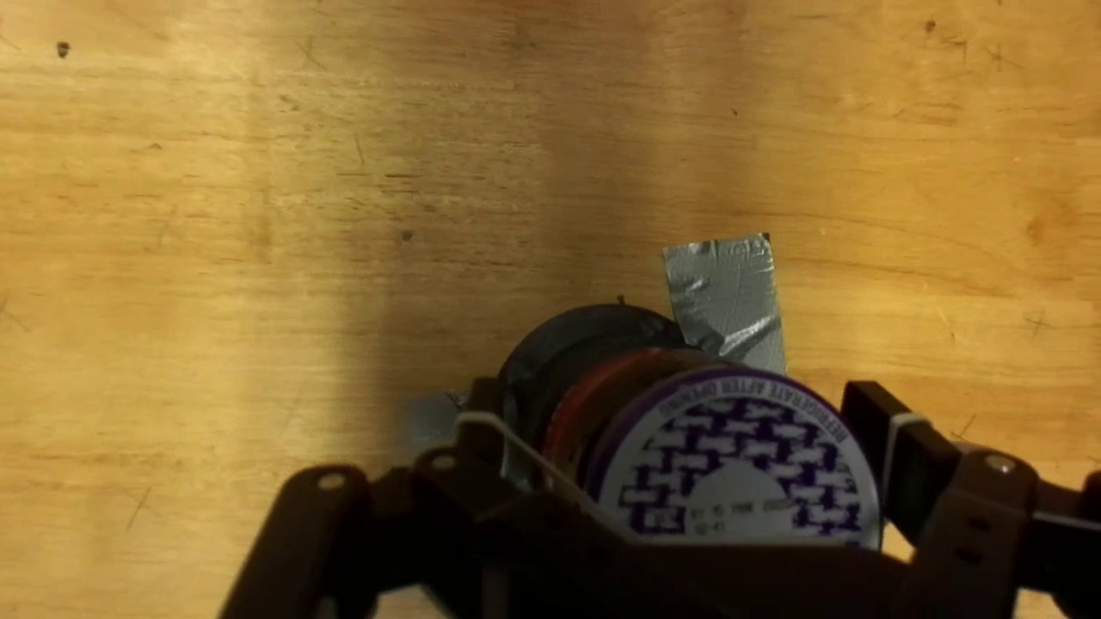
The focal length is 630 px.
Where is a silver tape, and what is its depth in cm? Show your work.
Location: (720, 278)
Edges: (674, 316), (776, 303)
Apparent span = sqrt((776 - 674)**2 + (316 - 303)**2) = 103 px
Real span ~ 4.7 cm
Distance from the camera = focal length * real span / apparent span = 630 * 4.7 / 103 = 28.7 cm
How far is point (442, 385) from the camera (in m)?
0.258
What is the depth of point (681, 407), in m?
0.135
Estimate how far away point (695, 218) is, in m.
0.271
